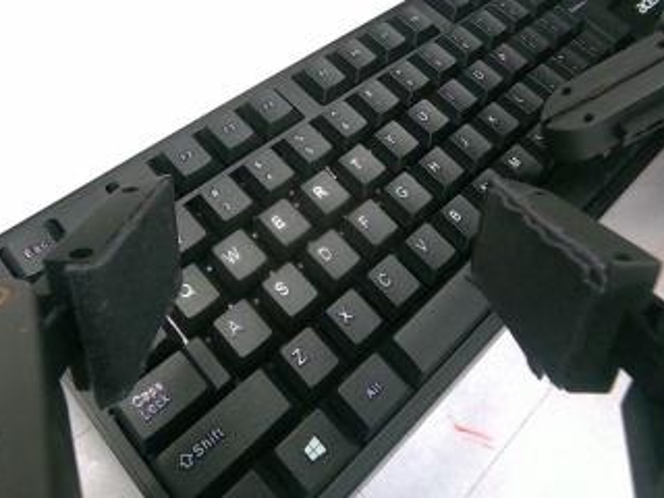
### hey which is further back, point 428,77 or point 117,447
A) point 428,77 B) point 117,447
A)

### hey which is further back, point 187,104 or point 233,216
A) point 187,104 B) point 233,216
A)

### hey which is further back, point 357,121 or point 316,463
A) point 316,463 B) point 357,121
B)

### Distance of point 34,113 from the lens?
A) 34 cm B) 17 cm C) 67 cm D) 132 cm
B)

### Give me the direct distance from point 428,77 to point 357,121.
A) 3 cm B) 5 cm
B)

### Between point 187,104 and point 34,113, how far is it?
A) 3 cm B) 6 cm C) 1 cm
B)

